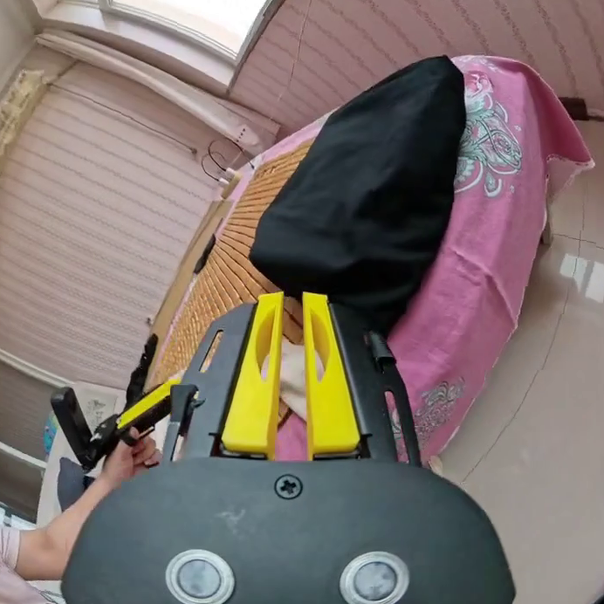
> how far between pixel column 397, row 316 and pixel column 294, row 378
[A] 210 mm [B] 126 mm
[B]
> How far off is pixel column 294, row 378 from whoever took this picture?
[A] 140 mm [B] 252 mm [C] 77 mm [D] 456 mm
[B]
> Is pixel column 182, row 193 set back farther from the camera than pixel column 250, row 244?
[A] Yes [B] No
[A]
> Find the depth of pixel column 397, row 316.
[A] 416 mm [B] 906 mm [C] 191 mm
[C]
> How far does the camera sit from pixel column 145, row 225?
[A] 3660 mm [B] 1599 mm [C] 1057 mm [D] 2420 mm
[B]
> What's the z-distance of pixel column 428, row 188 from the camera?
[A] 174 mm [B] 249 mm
[A]
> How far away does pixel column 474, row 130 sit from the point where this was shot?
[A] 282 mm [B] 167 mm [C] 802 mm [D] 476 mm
[B]
